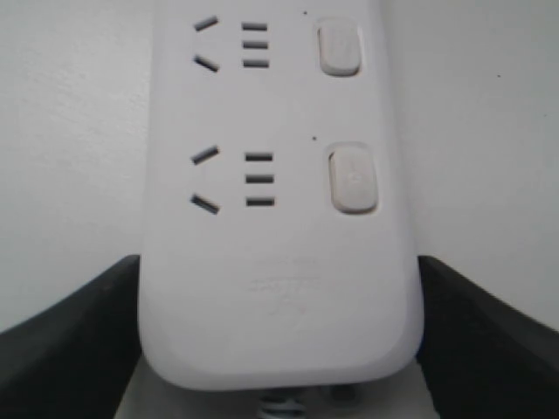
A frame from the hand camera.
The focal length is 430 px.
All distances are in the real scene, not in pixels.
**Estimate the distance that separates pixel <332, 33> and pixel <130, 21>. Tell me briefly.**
Approximately 0.076 meters.

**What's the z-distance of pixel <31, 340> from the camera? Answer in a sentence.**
It's 0.076 meters away.

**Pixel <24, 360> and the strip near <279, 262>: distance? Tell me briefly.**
Roughly 0.054 meters.

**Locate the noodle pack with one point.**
I can't tell, because I don't see any noodle pack.

